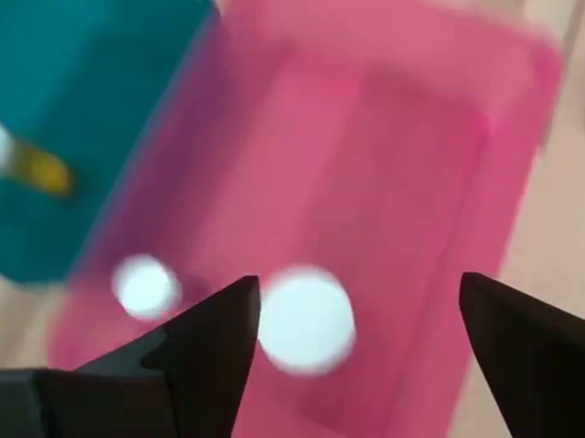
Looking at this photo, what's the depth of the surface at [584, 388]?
5.8 cm.
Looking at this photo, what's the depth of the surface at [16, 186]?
27.9 cm.
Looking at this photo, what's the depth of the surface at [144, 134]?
28.2 cm.
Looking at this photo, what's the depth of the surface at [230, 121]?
27.4 cm.
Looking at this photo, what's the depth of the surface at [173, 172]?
24.0 cm.
